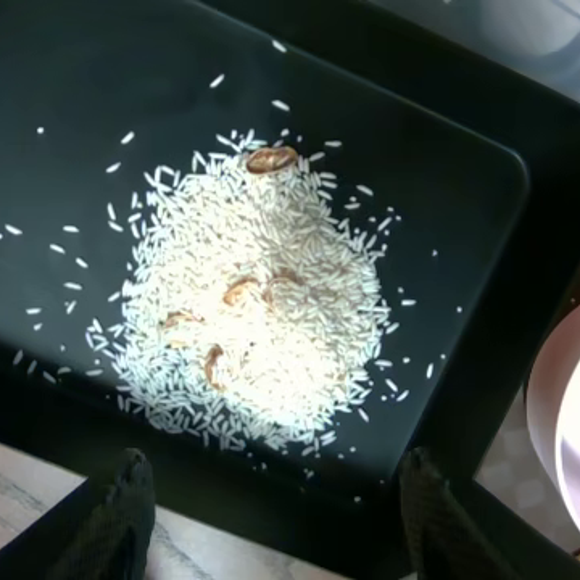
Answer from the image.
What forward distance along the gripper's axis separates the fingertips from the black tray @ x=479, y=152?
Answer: 5.8 inches
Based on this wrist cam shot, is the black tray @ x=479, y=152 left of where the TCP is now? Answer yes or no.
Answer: no
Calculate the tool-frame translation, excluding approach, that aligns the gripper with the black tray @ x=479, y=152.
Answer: right: 3.3 inches / up: 1.1 inches
